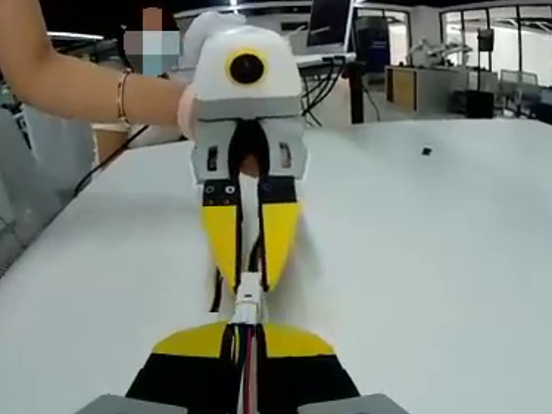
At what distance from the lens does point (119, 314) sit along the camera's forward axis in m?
0.191

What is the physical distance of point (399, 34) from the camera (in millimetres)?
4965

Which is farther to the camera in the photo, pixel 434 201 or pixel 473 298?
pixel 434 201

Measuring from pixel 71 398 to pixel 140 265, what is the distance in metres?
0.135

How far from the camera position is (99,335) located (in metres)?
0.171

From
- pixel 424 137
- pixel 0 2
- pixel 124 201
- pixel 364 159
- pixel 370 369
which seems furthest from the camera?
pixel 424 137

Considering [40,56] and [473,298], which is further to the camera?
[40,56]

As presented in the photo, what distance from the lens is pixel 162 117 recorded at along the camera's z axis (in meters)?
0.290

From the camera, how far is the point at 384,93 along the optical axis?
4.958 m

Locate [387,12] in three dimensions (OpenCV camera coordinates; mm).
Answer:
(2258, -3619, 4825)

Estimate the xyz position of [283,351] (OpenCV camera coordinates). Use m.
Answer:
(0.003, 0.047, 0.093)

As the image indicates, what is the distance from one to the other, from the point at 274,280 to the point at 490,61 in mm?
5934

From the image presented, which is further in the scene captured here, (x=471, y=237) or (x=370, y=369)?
(x=471, y=237)

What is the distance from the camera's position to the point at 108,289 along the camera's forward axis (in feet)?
0.703

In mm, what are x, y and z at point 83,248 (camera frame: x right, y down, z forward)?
(-192, 45, 269)

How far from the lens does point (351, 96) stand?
77.0 cm

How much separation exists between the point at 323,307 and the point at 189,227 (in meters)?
0.164

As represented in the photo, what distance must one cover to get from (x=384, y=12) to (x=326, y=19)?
561.9cm

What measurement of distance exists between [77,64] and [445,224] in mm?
430

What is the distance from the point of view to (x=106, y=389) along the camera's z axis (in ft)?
0.441

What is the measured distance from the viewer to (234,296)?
0.209m

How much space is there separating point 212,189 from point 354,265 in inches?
4.81

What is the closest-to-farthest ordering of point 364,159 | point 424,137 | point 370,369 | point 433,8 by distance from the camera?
point 370,369, point 364,159, point 424,137, point 433,8
